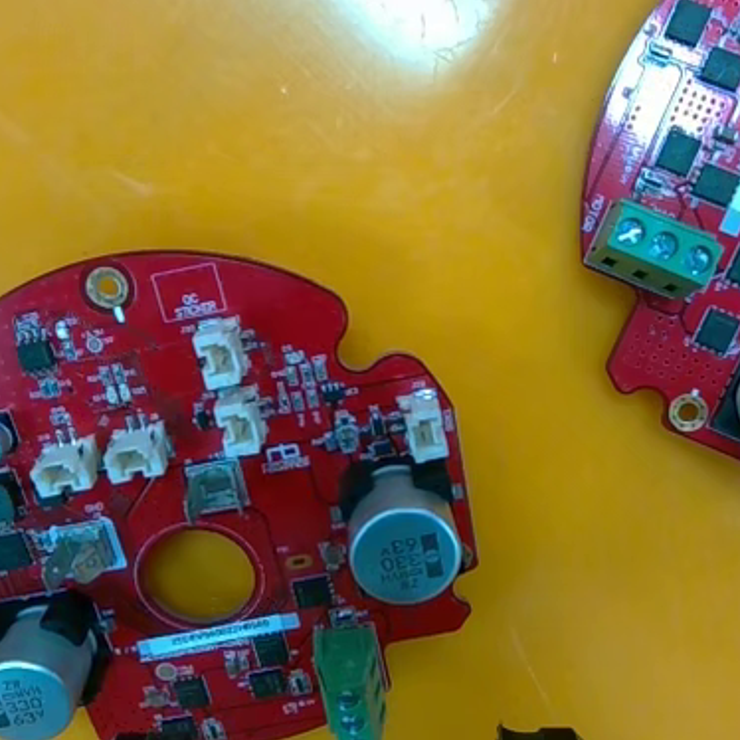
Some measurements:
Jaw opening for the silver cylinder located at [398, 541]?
0.6 in, roughly.
